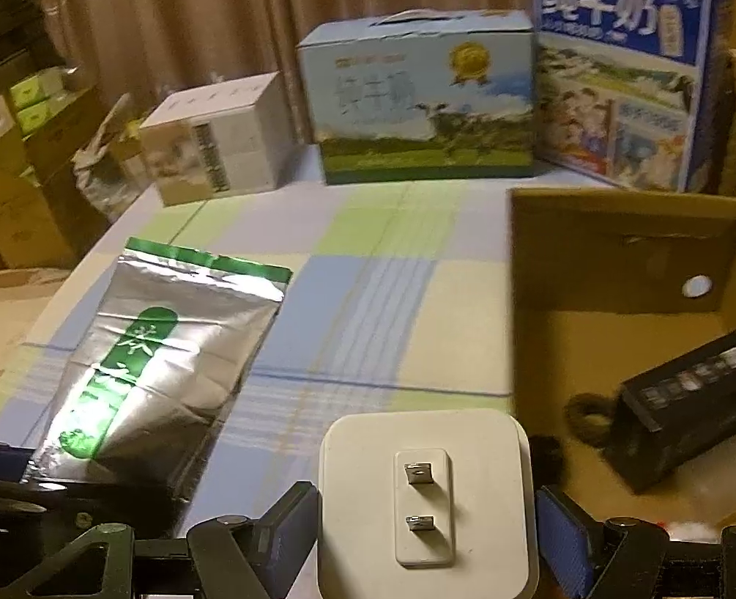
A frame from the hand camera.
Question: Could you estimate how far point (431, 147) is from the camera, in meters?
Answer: 0.668 m

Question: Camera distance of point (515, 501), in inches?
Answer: 4.7 in

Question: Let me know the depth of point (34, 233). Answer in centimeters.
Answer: 118.8 cm

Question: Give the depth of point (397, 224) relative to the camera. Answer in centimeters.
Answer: 63.4 cm

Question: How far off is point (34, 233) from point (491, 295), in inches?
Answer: 46.5 in

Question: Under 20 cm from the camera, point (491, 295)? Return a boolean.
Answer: false

